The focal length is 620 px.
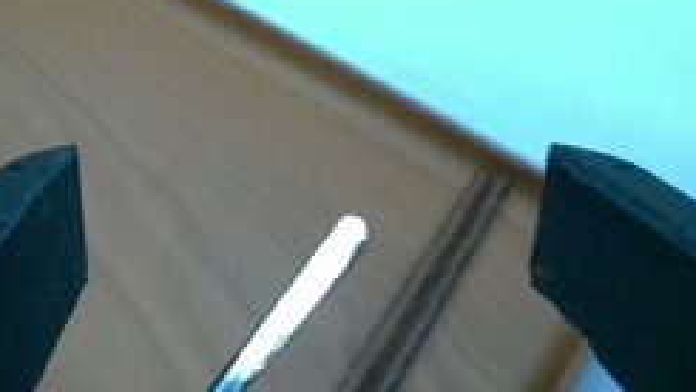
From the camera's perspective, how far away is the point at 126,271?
0.604 feet

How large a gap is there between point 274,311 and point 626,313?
0.368 ft

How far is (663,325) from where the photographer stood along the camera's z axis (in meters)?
0.081

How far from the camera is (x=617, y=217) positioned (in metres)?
0.087

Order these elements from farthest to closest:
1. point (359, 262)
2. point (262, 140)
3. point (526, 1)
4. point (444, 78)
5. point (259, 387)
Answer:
1. point (526, 1)
2. point (444, 78)
3. point (262, 140)
4. point (359, 262)
5. point (259, 387)

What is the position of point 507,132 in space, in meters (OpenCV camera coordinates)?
(0.054, -0.023, 0.222)

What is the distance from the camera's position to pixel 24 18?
9.31 inches

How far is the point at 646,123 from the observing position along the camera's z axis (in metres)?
0.227

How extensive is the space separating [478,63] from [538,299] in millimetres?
93

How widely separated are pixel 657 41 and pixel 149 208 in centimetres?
19.8

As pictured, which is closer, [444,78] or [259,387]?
[259,387]

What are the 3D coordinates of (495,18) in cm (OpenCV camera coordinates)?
(5.8, -7.1, 25.0)

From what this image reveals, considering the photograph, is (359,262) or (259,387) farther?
(359,262)

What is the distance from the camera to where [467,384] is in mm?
175

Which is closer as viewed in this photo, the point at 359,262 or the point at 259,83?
the point at 359,262

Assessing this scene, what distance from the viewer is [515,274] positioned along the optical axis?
192 millimetres

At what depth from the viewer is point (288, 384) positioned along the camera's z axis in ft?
0.563

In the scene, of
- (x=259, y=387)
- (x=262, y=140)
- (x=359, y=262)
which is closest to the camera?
(x=259, y=387)

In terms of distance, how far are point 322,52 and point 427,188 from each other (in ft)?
0.204

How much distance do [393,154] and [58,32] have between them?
144 mm

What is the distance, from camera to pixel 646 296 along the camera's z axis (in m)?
0.084

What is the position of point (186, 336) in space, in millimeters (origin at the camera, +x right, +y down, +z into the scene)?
(-47, 40, 176)

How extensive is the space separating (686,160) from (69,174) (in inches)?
7.96
